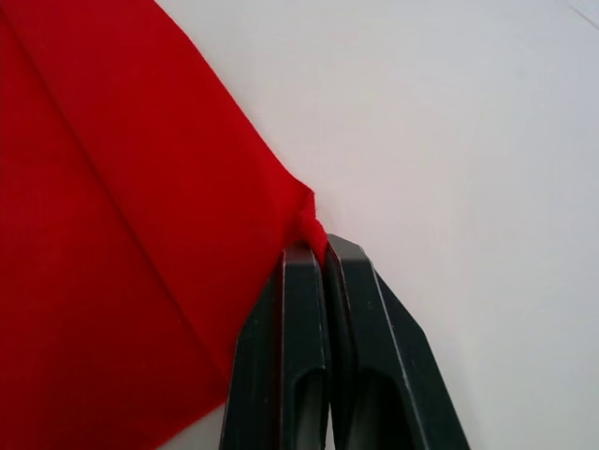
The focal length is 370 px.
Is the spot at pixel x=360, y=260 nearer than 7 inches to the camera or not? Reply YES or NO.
YES

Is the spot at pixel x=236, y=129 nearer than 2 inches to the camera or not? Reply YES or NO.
NO

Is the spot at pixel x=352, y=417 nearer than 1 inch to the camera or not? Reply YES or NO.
NO

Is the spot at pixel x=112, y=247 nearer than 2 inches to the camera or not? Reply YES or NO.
NO

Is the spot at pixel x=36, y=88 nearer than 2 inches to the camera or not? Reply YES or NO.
NO

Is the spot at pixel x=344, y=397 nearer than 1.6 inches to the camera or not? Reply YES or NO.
NO

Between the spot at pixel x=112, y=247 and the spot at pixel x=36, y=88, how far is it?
2.8 inches

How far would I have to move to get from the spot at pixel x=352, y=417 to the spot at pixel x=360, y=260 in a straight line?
1.1 inches

